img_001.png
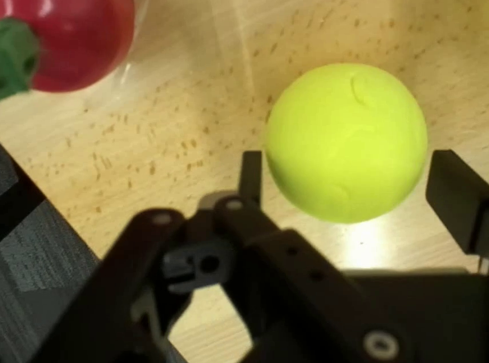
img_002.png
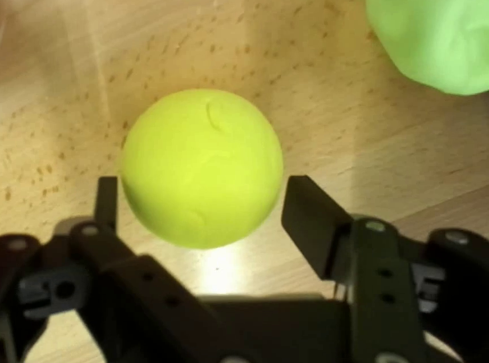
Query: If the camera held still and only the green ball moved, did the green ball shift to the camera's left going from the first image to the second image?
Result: yes
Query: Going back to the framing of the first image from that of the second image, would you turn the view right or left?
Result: left
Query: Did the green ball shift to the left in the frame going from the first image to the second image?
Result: yes
